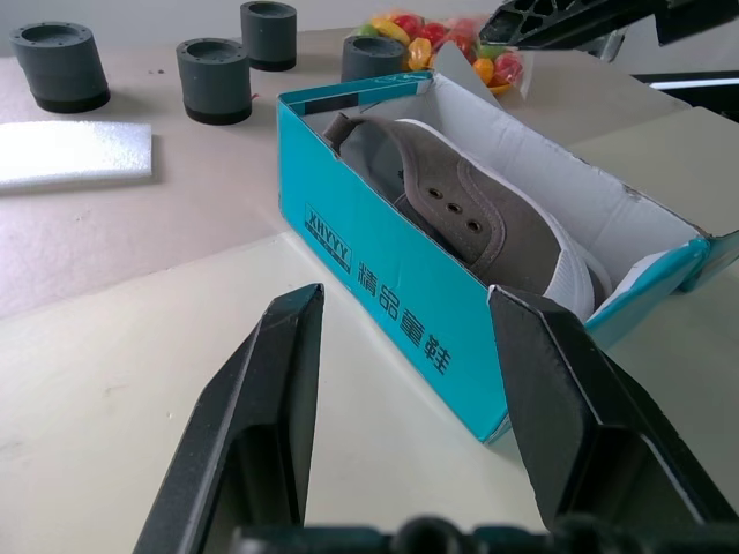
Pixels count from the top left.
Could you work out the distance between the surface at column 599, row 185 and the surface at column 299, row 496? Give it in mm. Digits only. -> 276
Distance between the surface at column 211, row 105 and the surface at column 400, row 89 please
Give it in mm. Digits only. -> 193
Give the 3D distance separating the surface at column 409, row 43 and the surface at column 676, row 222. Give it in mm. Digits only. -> 383
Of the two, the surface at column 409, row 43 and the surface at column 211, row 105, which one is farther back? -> surface at column 409, row 43
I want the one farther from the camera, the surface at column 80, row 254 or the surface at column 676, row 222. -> surface at column 80, row 254
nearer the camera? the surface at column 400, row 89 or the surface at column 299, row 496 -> surface at column 299, row 496
